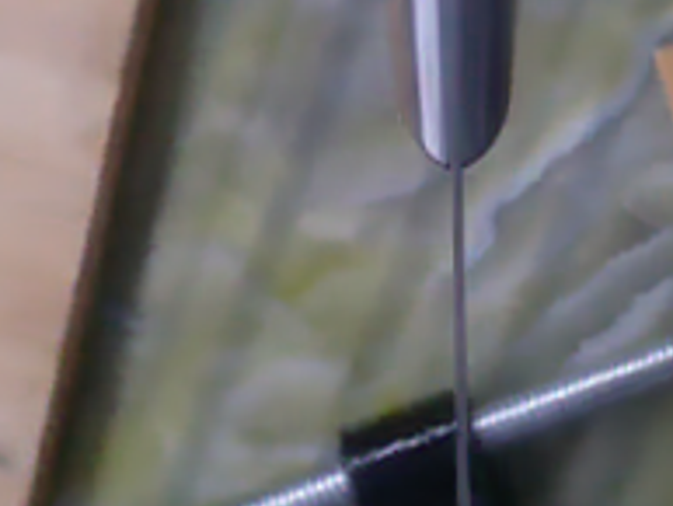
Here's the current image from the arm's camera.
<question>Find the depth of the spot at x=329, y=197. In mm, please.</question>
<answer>That's 468 mm.</answer>
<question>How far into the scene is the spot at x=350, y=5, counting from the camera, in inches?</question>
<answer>Estimated at 18.2 in.</answer>
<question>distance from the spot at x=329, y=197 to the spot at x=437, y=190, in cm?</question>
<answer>About 3.2 cm apart.</answer>
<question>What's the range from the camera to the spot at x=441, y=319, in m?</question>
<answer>I'd estimate 0.465 m.</answer>
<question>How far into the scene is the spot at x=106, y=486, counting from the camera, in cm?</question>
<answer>49.1 cm.</answer>
